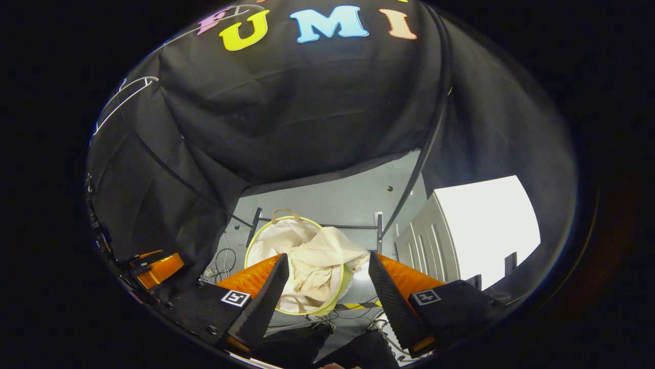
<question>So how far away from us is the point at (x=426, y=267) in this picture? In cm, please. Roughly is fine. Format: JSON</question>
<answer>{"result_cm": 39}</answer>
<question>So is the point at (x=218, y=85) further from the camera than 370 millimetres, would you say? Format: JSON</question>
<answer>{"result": true}</answer>
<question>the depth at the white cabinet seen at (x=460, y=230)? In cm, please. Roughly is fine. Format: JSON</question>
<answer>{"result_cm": 29}</answer>
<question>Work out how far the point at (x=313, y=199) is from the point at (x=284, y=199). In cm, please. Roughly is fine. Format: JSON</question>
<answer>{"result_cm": 22}</answer>
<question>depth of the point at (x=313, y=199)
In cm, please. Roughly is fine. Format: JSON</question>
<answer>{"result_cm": 113}</answer>
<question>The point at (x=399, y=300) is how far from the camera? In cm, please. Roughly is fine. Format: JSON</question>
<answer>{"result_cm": 7}</answer>
